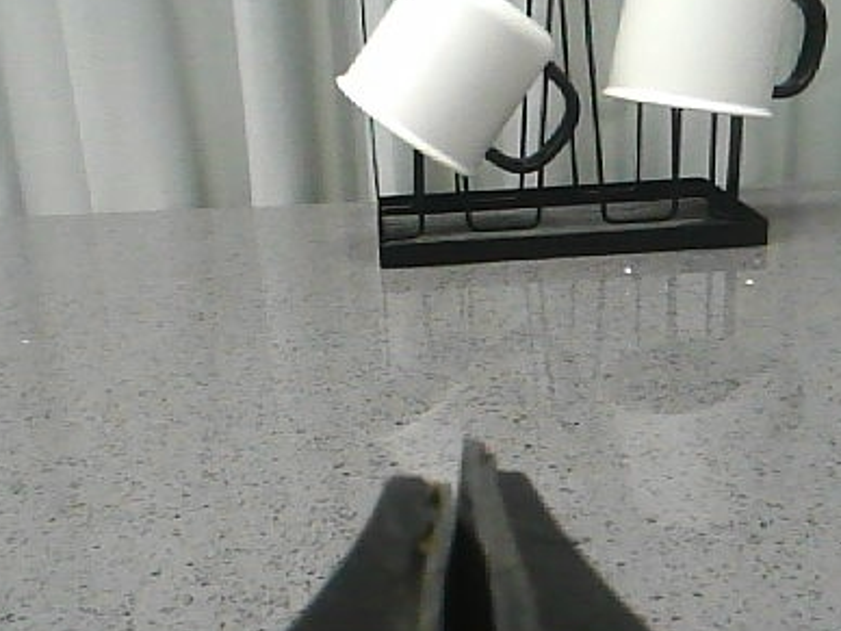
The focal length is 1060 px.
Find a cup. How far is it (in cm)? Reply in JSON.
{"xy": [443, 70], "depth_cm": 55.3}
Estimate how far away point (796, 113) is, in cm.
78.4
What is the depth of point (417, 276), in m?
0.600
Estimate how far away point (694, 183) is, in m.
0.734
